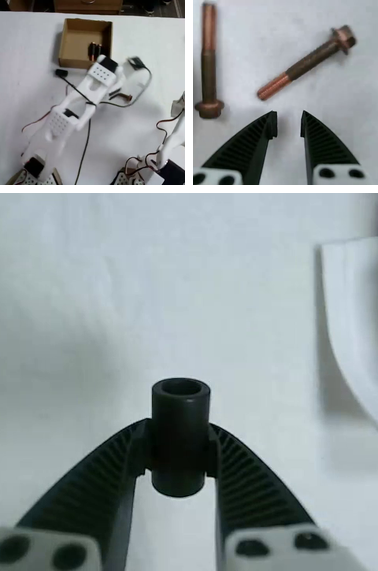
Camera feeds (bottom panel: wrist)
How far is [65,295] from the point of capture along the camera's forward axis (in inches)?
6.41

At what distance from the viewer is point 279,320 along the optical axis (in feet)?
0.560

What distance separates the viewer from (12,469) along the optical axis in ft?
0.575

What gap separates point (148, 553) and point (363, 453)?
0.124 meters

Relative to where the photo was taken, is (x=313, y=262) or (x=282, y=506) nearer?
(x=282, y=506)

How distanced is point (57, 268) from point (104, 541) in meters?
0.126

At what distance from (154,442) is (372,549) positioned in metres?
0.150

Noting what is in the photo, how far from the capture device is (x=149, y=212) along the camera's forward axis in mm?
159

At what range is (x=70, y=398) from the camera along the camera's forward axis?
0.561ft

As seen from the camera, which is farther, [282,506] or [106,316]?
[106,316]

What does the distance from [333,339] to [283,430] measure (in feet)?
0.166

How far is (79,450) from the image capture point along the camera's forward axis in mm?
176

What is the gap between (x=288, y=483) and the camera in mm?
186

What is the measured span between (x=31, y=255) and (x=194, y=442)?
111 millimetres

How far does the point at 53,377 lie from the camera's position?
16.9 centimetres

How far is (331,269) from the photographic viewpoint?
16.3cm

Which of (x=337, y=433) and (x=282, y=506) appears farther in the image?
(x=337, y=433)

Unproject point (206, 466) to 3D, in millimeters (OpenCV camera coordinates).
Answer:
(6, 31, 131)

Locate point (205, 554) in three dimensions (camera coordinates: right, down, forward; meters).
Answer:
(0.009, 0.092, 0.190)

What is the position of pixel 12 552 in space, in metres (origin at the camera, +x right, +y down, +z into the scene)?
(-0.036, 0.035, 0.073)

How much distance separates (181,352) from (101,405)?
0.046 meters
